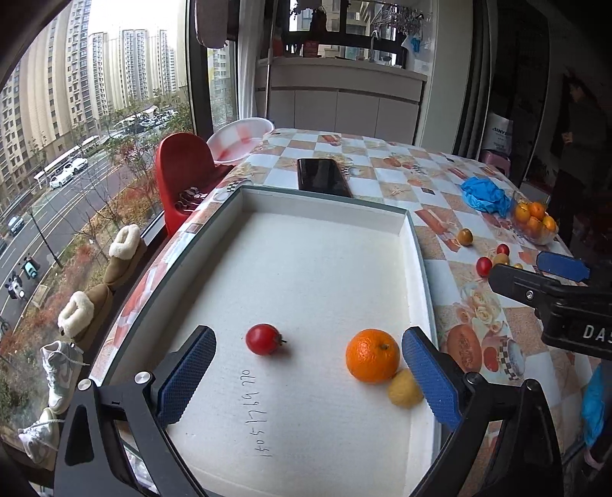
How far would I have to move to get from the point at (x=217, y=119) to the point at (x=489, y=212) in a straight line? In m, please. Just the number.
1.613
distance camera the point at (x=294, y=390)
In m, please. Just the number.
0.142
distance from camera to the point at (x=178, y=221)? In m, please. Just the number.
0.796
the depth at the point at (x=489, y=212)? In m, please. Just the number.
0.347
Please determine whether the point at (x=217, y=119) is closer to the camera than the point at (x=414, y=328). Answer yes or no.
no
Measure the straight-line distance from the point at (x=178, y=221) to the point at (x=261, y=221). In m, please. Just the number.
0.688
